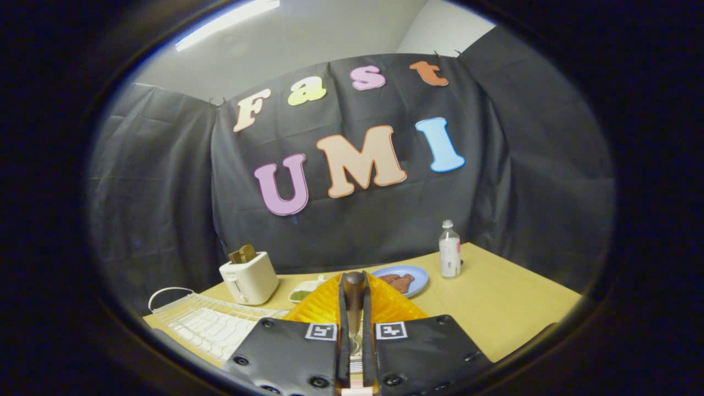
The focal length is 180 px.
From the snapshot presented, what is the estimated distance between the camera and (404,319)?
76 millimetres

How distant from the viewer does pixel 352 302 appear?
10.4cm

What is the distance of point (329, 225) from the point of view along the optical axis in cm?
79.8

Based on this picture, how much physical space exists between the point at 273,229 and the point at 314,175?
378mm

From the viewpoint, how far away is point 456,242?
40.9 cm

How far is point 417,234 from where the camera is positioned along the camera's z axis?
28.60 inches

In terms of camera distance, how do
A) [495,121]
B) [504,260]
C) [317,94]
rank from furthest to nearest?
[317,94] → [495,121] → [504,260]

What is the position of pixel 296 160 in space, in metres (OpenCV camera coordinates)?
(-0.291, -0.248, 0.815)

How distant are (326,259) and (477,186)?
0.784 m

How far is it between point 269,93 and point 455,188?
49.15 inches

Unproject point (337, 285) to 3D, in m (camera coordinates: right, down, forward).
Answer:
(-0.013, 0.067, 0.118)

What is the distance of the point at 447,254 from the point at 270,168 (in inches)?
34.72

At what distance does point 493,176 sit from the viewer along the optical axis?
0.632 m

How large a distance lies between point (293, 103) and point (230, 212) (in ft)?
2.624

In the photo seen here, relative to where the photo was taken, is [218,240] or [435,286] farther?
[218,240]

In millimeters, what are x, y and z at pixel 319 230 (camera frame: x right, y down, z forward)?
(-169, 132, 806)

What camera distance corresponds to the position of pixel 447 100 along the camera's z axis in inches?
26.36

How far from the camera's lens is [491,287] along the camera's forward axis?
0.309m

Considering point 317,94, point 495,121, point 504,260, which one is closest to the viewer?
point 504,260

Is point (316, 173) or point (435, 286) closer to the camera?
point (435, 286)

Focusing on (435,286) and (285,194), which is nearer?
(435,286)

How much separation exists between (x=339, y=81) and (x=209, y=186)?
1049 mm

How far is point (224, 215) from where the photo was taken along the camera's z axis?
850 mm
